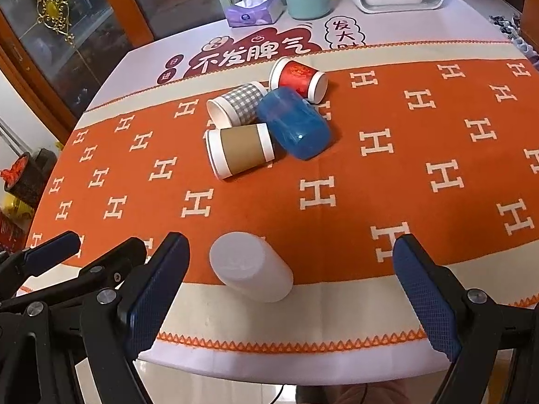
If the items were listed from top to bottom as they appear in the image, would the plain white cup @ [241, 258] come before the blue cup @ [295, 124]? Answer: no
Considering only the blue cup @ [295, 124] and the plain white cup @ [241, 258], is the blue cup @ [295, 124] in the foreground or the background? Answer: the background
